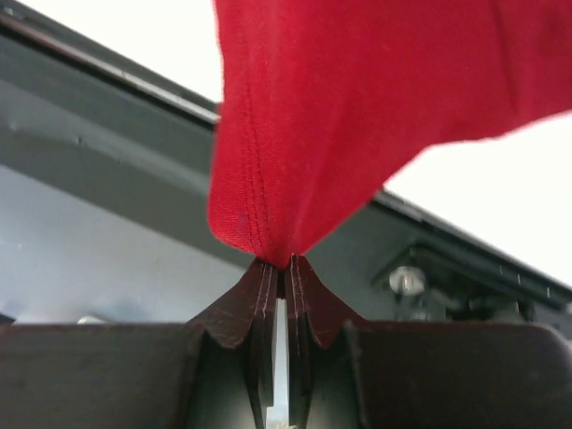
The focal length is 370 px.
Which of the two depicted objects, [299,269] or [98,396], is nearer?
[98,396]

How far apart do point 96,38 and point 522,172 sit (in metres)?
0.279

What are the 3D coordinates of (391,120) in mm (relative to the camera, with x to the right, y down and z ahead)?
(56, -50, 194)

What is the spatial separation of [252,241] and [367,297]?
233 millimetres

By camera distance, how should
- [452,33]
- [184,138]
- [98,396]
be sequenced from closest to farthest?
[98,396]
[452,33]
[184,138]

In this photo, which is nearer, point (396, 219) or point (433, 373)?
point (433, 373)

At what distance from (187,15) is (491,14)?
15.7 centimetres

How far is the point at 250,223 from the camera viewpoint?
136 millimetres

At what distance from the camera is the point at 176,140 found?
0.879ft

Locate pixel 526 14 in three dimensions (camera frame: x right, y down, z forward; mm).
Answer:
(110, -92, 166)

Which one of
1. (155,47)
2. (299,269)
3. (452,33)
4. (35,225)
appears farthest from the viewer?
(35,225)

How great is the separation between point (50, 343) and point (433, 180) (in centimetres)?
24.4

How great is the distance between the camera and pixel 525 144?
0.213m

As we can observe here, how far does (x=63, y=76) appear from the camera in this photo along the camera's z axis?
0.825 ft

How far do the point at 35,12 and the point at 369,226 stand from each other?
0.265 metres

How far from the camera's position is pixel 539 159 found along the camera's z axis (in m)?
0.218

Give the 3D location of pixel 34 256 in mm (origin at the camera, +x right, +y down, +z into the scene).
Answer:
(-303, 51, 435)

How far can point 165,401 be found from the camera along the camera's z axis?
2.9 centimetres

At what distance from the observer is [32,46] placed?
240 mm

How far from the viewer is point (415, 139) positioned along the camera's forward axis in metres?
0.205

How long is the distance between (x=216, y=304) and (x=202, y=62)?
0.178 meters

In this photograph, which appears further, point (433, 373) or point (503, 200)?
point (503, 200)

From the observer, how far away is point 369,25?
0.176 meters
